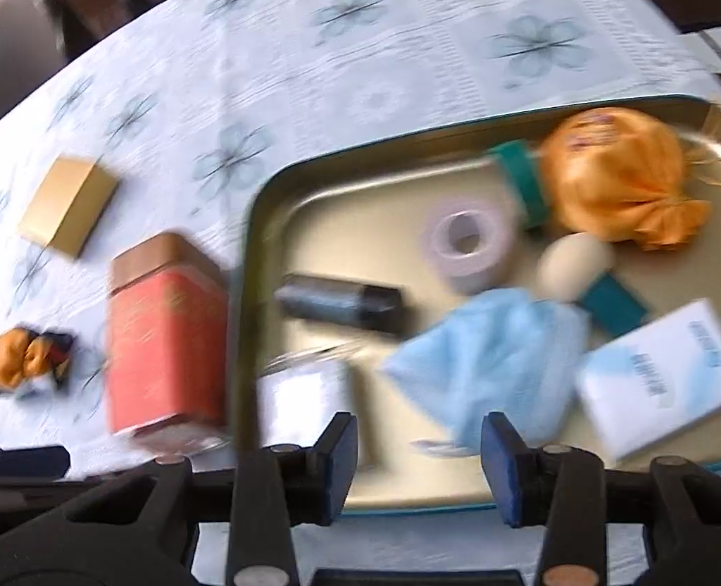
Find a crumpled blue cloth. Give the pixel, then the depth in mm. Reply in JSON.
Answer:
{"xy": [484, 365], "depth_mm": 235}

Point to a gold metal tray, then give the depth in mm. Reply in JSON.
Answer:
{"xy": [343, 196], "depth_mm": 345}

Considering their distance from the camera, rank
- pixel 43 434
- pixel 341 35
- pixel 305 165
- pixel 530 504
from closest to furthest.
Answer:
pixel 530 504
pixel 305 165
pixel 43 434
pixel 341 35

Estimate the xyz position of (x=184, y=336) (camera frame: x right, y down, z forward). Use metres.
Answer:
(-0.097, 0.023, 0.279)

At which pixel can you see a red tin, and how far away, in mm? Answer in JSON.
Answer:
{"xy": [167, 337], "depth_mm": 275}

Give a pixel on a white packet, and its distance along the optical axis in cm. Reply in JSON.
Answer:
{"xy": [660, 383], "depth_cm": 20.7}

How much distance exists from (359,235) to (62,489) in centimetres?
22.6

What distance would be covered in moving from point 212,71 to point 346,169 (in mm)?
246

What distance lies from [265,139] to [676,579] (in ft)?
1.33

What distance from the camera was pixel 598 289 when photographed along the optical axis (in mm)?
240

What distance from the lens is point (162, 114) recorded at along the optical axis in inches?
18.92

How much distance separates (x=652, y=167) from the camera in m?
0.24

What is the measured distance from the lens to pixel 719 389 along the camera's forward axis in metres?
0.20

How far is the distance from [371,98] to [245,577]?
373mm

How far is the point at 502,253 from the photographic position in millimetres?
267

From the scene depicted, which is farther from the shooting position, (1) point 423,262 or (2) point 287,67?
(2) point 287,67

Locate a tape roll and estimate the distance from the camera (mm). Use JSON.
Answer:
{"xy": [470, 242], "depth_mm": 288}

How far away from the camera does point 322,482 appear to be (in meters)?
0.10

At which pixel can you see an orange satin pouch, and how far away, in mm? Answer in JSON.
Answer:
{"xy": [618, 182], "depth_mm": 240}

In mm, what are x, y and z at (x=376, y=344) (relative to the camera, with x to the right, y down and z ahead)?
(9, 29, 297)

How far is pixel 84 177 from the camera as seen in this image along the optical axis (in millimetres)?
425

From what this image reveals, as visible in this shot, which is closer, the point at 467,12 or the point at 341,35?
the point at 467,12

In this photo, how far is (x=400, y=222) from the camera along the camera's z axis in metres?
0.32
